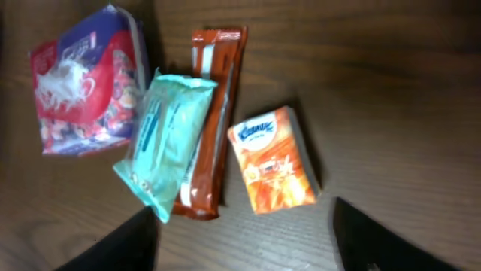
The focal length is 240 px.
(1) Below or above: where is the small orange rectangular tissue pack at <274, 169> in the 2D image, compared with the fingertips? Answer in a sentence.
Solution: The small orange rectangular tissue pack at <274, 169> appears above the fingertips in the 2D image.
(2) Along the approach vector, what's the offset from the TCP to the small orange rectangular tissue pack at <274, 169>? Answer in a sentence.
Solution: The remaining forward travel before the fingers are even with the small orange rectangular tissue pack at <274, 169> is 8.3 centimetres.
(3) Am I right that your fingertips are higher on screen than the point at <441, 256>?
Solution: Yes.
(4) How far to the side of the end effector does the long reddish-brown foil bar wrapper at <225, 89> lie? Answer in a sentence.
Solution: The sideways correction needed to align the end effector with the long reddish-brown foil bar wrapper at <225, 89> is 1.2 centimetres left.
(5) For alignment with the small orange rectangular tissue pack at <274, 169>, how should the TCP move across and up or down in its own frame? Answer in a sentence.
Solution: Aligning the claw with the small orange rectangular tissue pack at <274, 169> in gripper coordinates takes 2.7 centimetres right and 2.8 centimetres down.
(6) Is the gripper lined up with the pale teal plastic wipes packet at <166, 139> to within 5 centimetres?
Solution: No
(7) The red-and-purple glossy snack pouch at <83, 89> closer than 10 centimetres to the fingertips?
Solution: No
